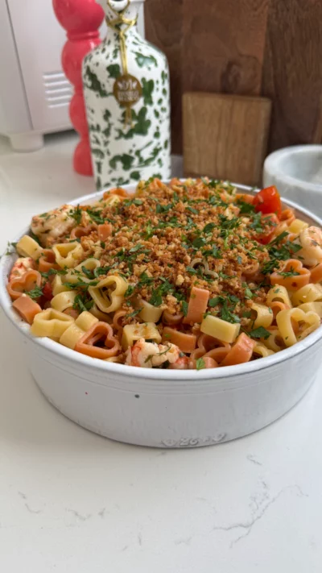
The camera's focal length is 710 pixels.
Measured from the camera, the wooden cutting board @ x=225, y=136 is 33.9 inches away.
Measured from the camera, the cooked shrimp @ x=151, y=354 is 20.1 inches away.
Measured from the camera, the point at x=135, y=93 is 30.9 inches away.
